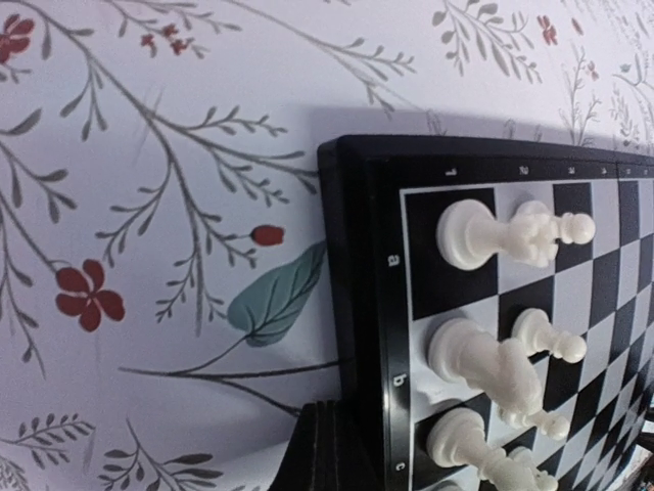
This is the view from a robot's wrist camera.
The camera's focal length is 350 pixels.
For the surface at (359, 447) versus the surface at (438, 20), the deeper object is the surface at (438, 20).
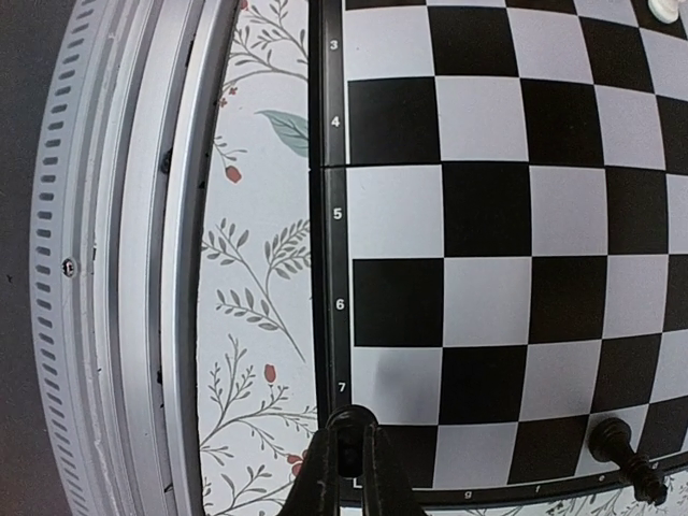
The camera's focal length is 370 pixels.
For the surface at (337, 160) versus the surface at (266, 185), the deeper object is the surface at (266, 185).
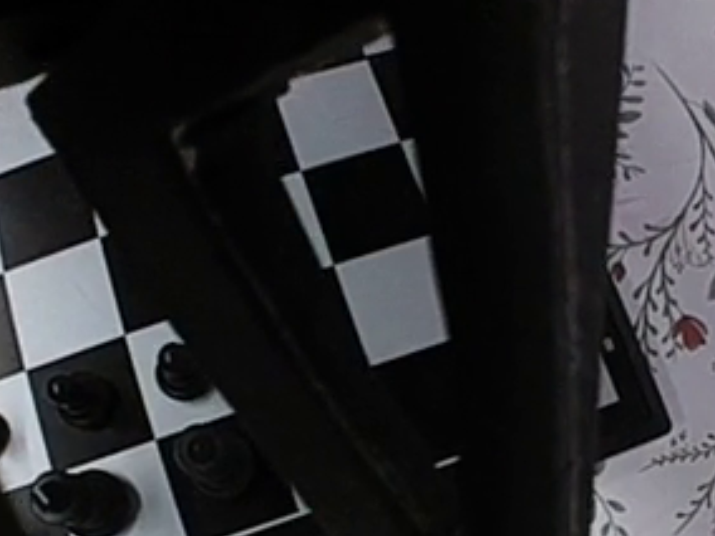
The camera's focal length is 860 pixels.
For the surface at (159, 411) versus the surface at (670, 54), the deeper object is the surface at (670, 54).
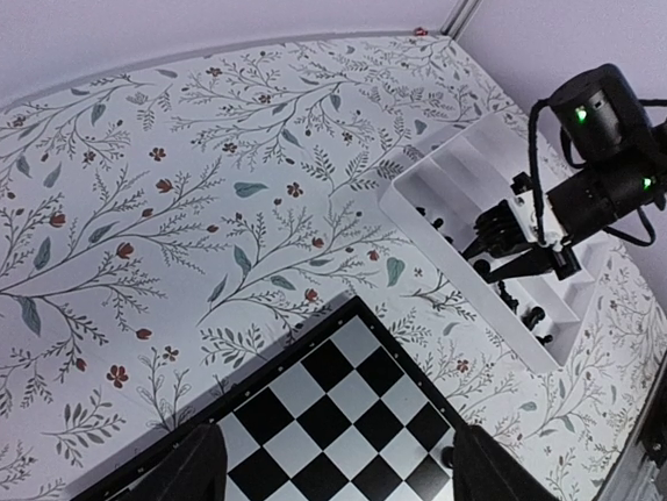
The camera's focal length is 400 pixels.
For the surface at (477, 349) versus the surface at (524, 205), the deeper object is the surface at (477, 349).
